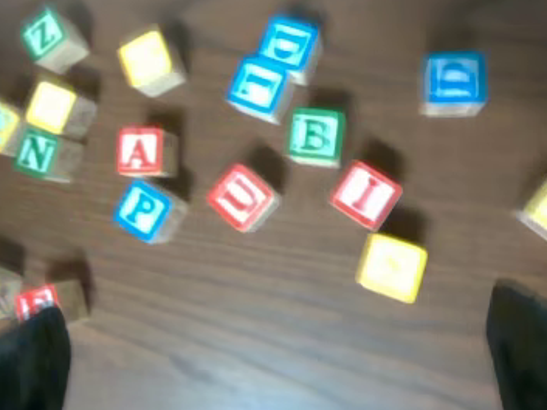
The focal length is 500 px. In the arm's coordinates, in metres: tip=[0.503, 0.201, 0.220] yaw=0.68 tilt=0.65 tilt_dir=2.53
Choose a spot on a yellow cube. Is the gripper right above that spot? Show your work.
Yellow cube: at (394, 260)
Where the gripper would land: (339, 274)
Gap right in the picture ≈ 0.033 m
Gap up in the picture ≈ 0.009 m
Picture right, in the arm's axes = (cos(yaw), sin(yaw)) = (cos(0.68), sin(0.68)) = (0.778, 0.629)
Picture up, in the arm's axes = (-sin(yaw), cos(yaw)) = (-0.629, 0.778)
Move = gap right * picture right + gap up * picture up = 0.033 * (0.778, 0.629) + 0.009 * (-0.629, 0.778) = (0.020, 0.028) m
Goal = tip + move = (0.503, 0.201) + (0.020, 0.028) = (0.523, 0.229) m
Distance to move = sqrt(0.020^2 + 0.028^2) = 0.034 m
Lined up (within 0.02 m)? 0.034 >= 0.02, so no
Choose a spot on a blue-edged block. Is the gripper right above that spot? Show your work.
Blue-edged block: at (456, 84)
Where the gripper would land: (339, 274)
Gap right in the picture ≈ 0.070 m
Gap up in the picture ≈ 0.108 m
Picture right, in the arm's axes = (cos(yaw), sin(yaw)) = (cos(0.68), sin(0.68)) = (0.778, 0.629)
Picture up, in the arm's axes = (-sin(yaw), cos(yaw)) = (-0.629, 0.778)
Move = gap right * picture right + gap up * picture up = 0.070 * (0.778, 0.629) + 0.108 * (-0.629, 0.778) = (-0.013, 0.128) m
Goal = tip + move = (0.503, 0.201) + (-0.013, 0.128) = (0.490, 0.329) m
Distance to move = sqrt((-0.013)^2 + 0.128^2) = 0.129 m
Lined up (within 0.02 m)? 0.129 >= 0.02, so no
